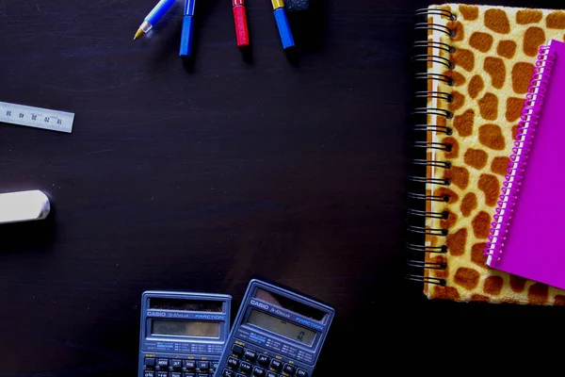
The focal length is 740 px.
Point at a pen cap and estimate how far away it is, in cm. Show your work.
Position in the image: (283, 28)
Endpoints: (278, 8), (288, 46)
Apparent size = sqrt((288 - 278)^2 + (46 - 8)^2) = 39 px
Real size ≈ 3.1 cm
Distance from the camera = focal length * real size / apparent size = 740 * 3.1 / 39 = 58.8 cm
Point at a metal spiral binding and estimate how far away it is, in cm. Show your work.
Position in the image: (429, 144)
Endpoints: (424, 282), (435, 10)
Apparent size = sqrt((435 - 424)^2 + (282 - 10)^2) = 272 px
Real size ≈ 21.6 cm
Distance from the camera = focal length * real size / apparent size = 740 * 21.6 / 272 = 58.8 cm
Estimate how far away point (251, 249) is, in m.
0.599
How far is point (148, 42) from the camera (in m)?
0.602
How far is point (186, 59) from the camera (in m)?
0.601
